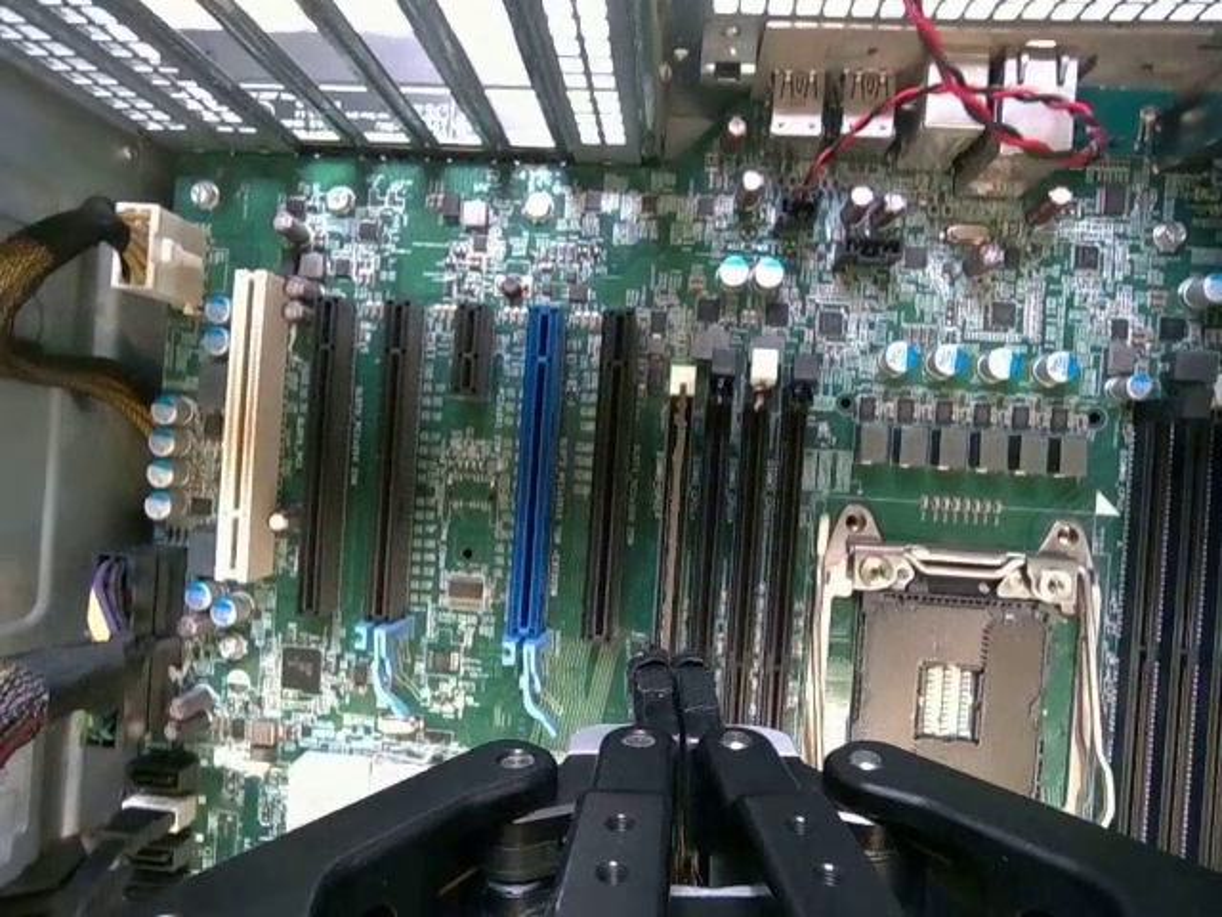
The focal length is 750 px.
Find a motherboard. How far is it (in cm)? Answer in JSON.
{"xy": [510, 428], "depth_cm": 21.4}
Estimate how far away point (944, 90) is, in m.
0.174
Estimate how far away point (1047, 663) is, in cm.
19.9
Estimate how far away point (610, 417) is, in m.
0.202
